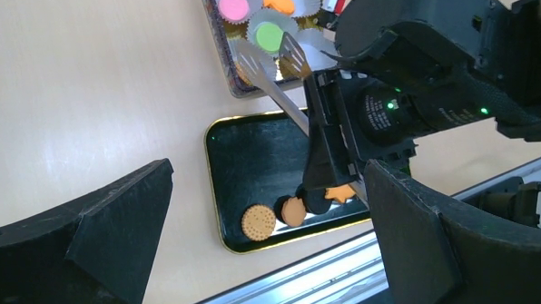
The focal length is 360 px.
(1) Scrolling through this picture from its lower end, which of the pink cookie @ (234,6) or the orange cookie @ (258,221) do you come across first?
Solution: The orange cookie.
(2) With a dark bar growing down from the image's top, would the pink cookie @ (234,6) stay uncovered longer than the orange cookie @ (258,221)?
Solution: No.
